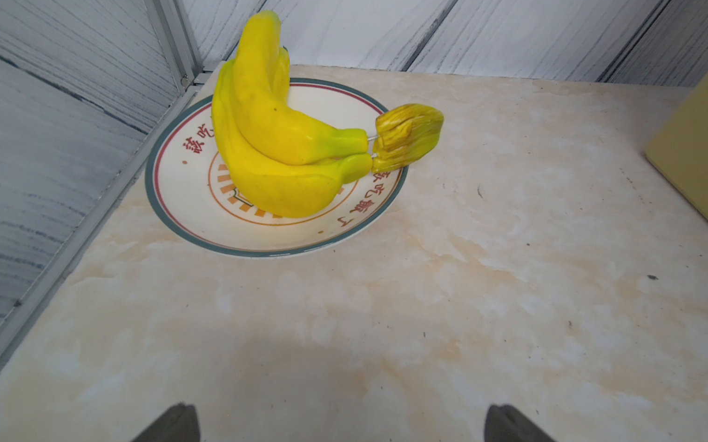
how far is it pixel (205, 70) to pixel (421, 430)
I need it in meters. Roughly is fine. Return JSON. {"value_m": 0.43}
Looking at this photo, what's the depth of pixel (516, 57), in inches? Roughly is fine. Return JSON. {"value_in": 15}
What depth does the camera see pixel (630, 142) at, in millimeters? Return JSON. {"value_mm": 306}
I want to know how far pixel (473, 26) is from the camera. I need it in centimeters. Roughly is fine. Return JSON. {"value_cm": 36}
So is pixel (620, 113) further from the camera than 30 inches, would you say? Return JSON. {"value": false}
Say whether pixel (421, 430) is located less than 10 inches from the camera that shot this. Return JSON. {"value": true}
